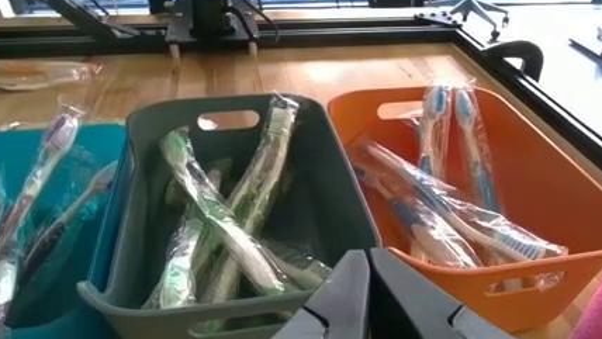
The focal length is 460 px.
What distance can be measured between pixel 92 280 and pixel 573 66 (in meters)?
3.382

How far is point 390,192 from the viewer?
1.019 feet

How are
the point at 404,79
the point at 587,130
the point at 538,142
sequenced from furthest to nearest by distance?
the point at 404,79
the point at 587,130
the point at 538,142

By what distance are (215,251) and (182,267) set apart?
37 millimetres

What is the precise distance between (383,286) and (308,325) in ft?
0.072

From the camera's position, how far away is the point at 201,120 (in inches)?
14.97

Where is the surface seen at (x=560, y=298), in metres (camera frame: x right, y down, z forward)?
(0.146, 0.073, 0.242)

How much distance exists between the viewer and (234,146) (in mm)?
380

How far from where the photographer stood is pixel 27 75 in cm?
58.5

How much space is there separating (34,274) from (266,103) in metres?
0.200

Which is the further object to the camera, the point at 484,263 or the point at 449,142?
the point at 449,142

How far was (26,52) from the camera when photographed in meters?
0.642

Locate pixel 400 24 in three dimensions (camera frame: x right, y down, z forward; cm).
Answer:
(16.3, -23.6, 73.9)

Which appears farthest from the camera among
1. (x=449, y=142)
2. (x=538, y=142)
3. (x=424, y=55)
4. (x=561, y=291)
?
(x=424, y=55)

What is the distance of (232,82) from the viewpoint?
585mm

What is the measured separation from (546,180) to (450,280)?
0.460 feet

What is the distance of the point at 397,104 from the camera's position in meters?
0.391

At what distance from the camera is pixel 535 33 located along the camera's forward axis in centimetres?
332.3

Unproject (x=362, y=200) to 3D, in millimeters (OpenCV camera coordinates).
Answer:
(34, 17, 245)

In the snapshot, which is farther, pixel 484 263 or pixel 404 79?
pixel 404 79

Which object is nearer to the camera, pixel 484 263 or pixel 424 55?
pixel 484 263

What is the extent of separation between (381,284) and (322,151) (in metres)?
0.260

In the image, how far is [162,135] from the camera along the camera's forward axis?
1.186ft
